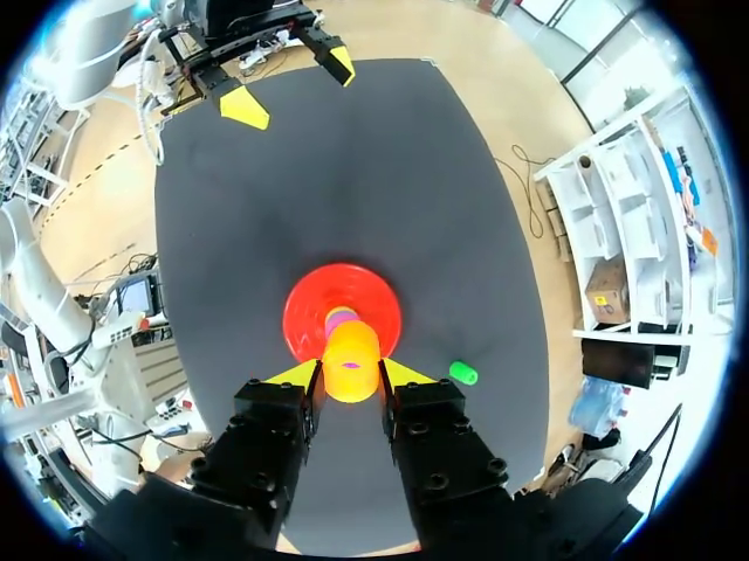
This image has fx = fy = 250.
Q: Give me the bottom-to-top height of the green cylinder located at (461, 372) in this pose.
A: It stands 5.4 centimeters high.
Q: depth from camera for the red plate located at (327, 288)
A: That's 34.2 centimeters.
